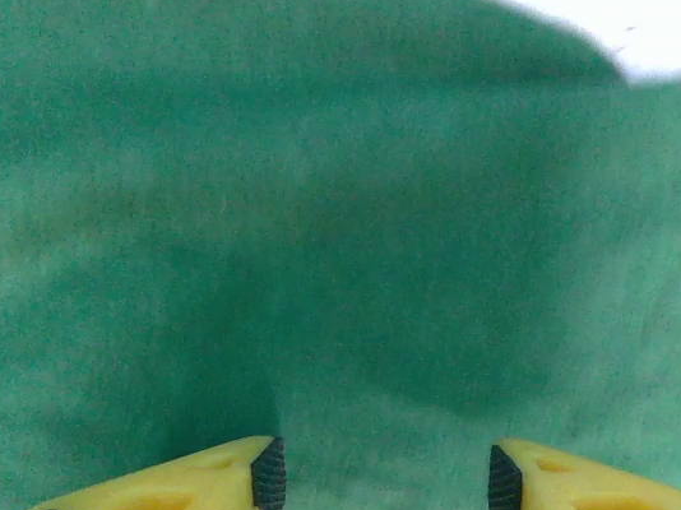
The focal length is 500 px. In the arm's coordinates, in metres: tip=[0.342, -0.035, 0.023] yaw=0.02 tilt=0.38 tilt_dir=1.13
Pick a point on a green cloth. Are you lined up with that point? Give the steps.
Green cloth: pixel (367, 218)
Where the gripper would land: (375, 438)
Gap right in the picture ≈ -0.001 m
Gap up in the picture ≈ 0.046 m
Picture right, in the arm's axes = (cos(yaw), sin(yaw)) = (cos(0.02), sin(0.02)) = (1.000, 0.020)
Picture up, in the arm's axes = (-sin(yaw), cos(yaw)) = (-0.020, 1.000)
Move = gap right × picture right + gap up × picture up = -0.001 × (1.000, 0.020) + 0.046 × (-0.020, 1.000) = (-0.002, 0.046) m
Goal = tip + move = (0.342, -0.035) + (-0.002, 0.046) = (0.340, 0.011) m
Length of the move = √((-0.002)² + 0.046²) = 0.046 m
Lined up (within 0.02 m)? 0.046 ≥ 0.02, so no
